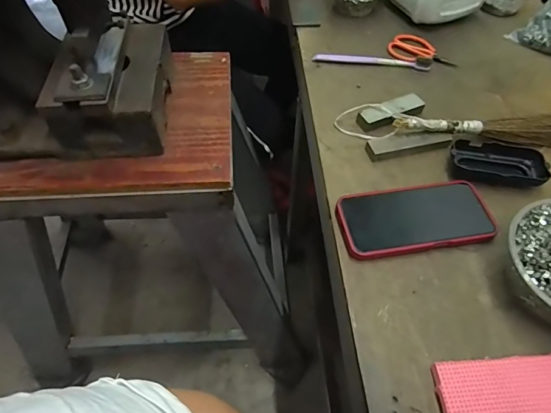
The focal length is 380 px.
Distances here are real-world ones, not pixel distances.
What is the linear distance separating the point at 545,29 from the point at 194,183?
2.031 ft

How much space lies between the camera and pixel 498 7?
701 millimetres

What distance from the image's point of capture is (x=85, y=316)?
1.036 meters

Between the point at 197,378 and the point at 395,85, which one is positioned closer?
the point at 395,85

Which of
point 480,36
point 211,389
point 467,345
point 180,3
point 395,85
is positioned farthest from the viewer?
point 211,389

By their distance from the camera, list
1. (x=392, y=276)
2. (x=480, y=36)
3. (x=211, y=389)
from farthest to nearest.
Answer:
(x=211, y=389), (x=480, y=36), (x=392, y=276)

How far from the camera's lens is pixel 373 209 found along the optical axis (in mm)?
424

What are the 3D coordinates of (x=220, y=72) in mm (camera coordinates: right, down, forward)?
(-94, -229, 649)

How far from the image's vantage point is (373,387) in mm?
328

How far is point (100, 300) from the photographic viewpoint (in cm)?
104.4

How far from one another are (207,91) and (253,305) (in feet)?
1.393

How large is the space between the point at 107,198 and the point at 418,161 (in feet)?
1.364

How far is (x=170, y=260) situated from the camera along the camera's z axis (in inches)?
45.46

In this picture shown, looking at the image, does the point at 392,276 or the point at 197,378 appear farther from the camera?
the point at 197,378

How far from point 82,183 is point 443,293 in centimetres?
45.6

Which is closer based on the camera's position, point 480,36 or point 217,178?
point 217,178

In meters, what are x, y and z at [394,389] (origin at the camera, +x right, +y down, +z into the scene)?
(0.103, 0.158, 0.328)

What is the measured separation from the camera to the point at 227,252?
2.045ft

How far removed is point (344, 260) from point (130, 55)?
40.9cm

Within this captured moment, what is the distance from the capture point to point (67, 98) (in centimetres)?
44.3

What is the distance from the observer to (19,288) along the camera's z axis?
2.735 feet

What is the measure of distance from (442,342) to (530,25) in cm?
58.8

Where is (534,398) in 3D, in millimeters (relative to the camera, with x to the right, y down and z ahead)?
(214, 158, 314)
